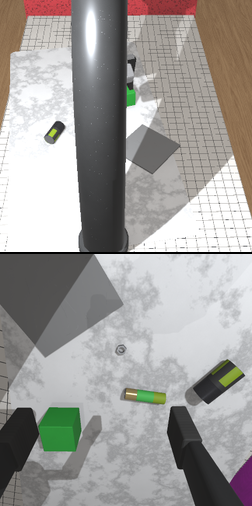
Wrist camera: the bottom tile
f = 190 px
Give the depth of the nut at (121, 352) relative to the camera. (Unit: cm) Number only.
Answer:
21.8
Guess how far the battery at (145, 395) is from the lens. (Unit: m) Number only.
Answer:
0.232
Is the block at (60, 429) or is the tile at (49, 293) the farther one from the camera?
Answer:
block
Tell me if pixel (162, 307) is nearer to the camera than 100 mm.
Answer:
no
